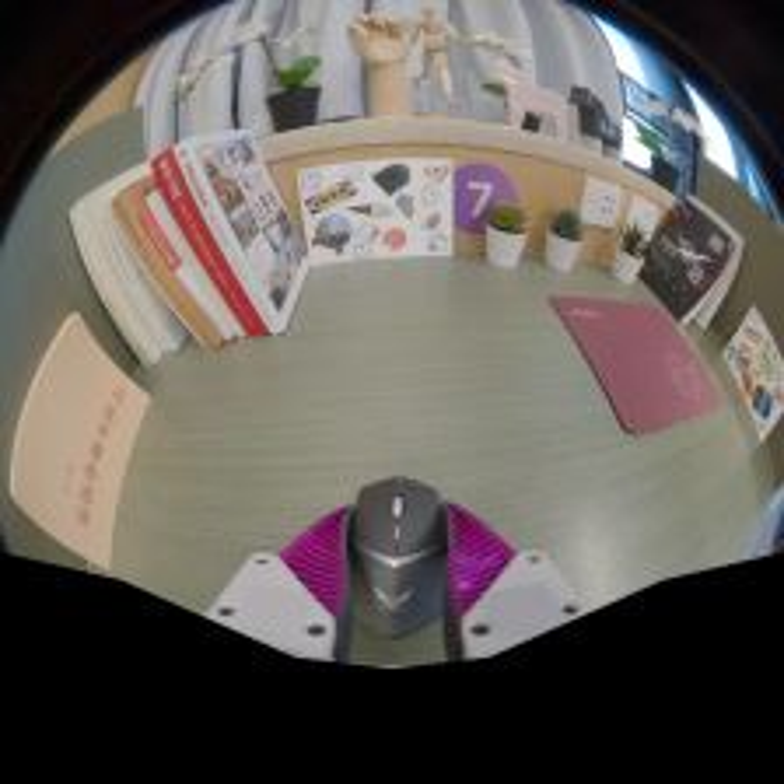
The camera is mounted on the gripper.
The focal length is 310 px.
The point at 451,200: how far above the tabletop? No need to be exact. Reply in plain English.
Its height is 9 cm.

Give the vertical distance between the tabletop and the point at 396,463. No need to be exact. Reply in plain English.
Its height is 0 cm.

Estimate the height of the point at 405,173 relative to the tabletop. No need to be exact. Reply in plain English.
Its height is 13 cm.

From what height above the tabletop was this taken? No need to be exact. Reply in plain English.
The camera is at 21 cm.

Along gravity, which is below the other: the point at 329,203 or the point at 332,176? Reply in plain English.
It's the point at 329,203.

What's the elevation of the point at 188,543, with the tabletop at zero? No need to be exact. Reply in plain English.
Its height is 0 cm.

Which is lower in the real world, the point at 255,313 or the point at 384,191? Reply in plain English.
The point at 255,313 is lower.

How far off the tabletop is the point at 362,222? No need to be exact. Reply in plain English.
Its height is 6 cm.

